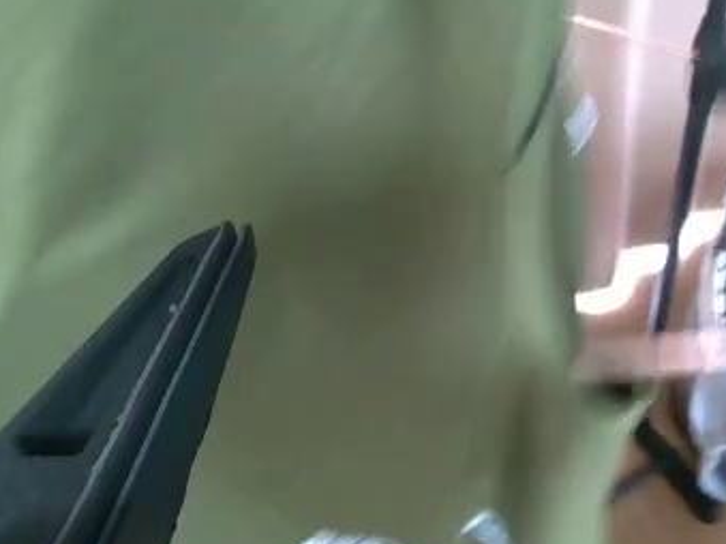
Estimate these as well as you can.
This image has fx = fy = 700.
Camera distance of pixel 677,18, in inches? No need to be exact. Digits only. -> 38
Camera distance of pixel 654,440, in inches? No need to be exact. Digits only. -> 46
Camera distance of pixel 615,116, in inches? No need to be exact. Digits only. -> 42
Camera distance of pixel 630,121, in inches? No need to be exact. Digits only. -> 42
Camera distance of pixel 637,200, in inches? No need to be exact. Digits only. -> 48
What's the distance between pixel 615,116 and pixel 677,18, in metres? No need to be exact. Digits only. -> 0.17
